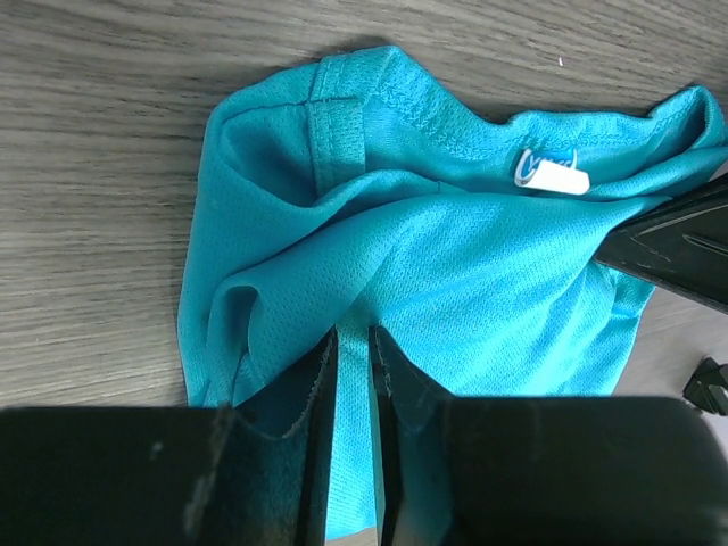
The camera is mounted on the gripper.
Prompt: Can you tell how far the spot at pixel (156, 198) is from the camera? Roughly is fine.
Response: 11 cm

Prompt: Along the viewing direction, how far away is the spot at pixel (350, 320)? Roughly is fine.
Response: 14 cm

Prompt: Depth to the spot at pixel (702, 226), please. Roughly is fine.
Response: 18 cm

Prompt: Is the spot at pixel (93, 465) more than 7 cm from where the picture was taken?
Response: Nope

Prompt: Camera-wise, the spot at pixel (73, 38) or the spot at pixel (586, 192), which is closer?
Response: The spot at pixel (73, 38)

Prompt: Estimate the true distance between the spot at pixel (702, 226) and the spot at pixel (586, 192). Roughly is fine.
Response: 5 cm

Prompt: Would you say the spot at pixel (69, 42) sits under 6 cm away from the camera?
Response: Nope

